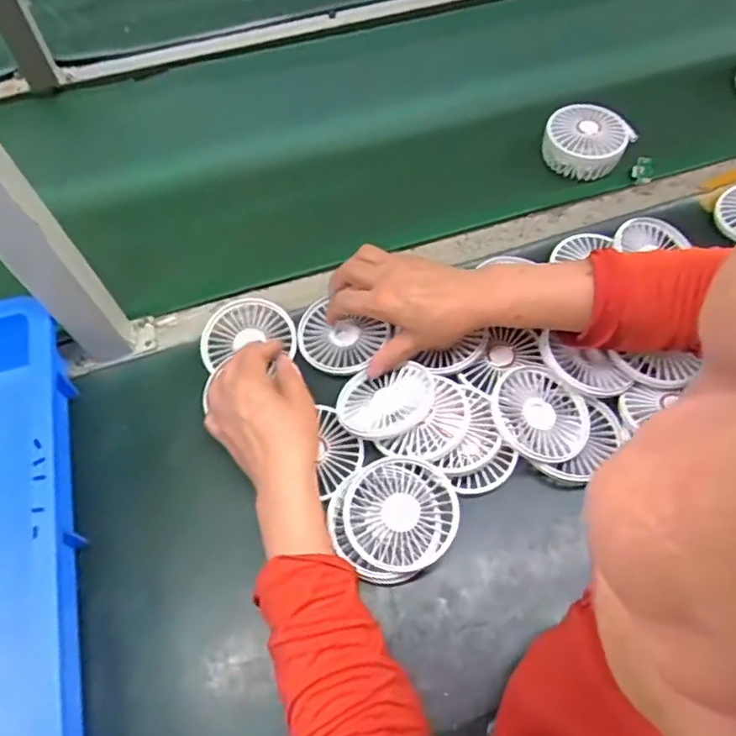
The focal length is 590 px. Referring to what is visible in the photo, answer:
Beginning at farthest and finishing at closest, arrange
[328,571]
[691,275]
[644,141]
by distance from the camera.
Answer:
[644,141], [691,275], [328,571]

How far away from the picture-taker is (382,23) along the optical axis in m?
0.807

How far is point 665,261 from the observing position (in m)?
0.463

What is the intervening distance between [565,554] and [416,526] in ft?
0.417

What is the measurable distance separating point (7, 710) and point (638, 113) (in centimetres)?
89.6

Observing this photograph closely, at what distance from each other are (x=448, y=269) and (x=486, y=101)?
0.400 m

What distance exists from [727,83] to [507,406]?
58.0 cm

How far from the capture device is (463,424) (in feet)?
1.638

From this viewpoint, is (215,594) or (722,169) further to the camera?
(722,169)

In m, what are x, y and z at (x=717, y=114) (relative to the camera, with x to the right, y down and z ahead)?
(0.435, -0.316, 0.740)

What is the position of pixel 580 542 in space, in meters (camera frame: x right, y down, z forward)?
(0.174, 0.143, 0.487)

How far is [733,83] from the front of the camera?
755 mm

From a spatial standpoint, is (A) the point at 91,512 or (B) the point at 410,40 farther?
(B) the point at 410,40

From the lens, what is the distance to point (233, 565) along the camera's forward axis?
0.529m

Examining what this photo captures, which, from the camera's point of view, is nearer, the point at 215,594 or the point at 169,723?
the point at 169,723

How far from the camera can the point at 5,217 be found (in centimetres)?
39.8

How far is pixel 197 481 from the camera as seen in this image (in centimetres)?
54.9

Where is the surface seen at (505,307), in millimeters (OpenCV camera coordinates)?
(110, -48, 477)

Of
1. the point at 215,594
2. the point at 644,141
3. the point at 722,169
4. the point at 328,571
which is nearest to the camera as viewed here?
the point at 328,571

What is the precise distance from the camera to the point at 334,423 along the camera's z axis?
0.520 m

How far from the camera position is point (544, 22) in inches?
36.25

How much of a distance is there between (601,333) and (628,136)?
1.028ft

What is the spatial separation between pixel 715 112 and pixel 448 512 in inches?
24.84
